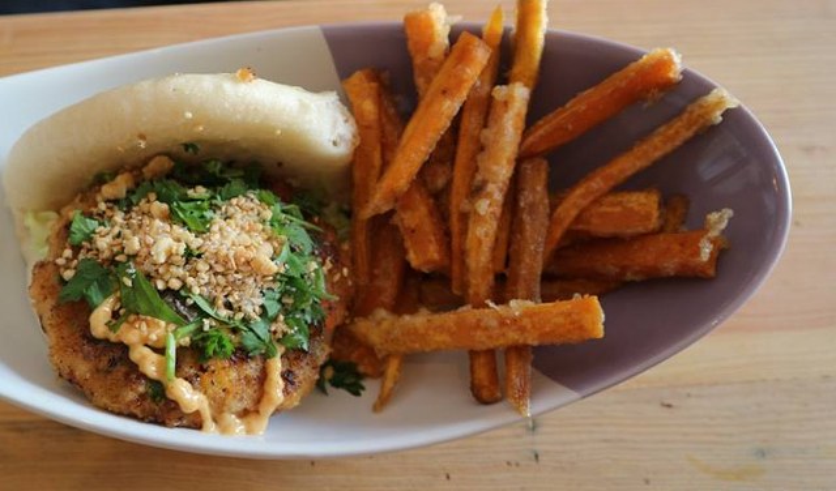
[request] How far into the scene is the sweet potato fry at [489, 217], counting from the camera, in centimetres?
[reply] around 40.0 centimetres
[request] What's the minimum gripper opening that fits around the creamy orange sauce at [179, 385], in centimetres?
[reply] around 3.7 centimetres
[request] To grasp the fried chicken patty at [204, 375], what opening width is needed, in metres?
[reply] around 0.086 metres
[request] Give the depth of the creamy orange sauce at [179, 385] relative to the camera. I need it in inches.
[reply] around 14.5 inches
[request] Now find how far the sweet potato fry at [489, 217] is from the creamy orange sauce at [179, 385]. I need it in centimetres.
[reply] around 11.2 centimetres
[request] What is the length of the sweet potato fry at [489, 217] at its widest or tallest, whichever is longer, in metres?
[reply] around 0.102 metres
